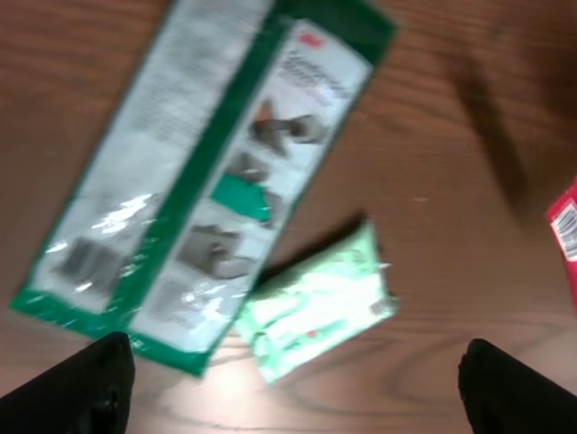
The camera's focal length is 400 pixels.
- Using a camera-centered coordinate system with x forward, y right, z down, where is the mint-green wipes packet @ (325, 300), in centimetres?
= (30.0, 1.8, 6.1)
